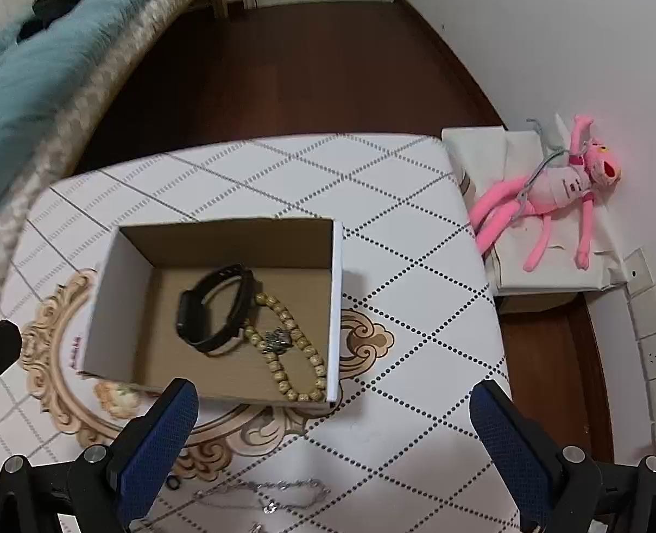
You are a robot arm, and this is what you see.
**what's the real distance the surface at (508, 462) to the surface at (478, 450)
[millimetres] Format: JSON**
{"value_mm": 176}

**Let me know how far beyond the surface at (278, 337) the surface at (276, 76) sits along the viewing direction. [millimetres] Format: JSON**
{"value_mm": 907}

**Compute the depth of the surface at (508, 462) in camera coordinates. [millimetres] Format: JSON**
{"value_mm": 72}

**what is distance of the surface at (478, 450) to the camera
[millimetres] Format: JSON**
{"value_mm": 211}

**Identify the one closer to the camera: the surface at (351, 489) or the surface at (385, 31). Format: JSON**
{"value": "surface at (351, 489)"}

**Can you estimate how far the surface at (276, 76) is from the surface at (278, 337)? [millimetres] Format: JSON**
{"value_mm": 1222}

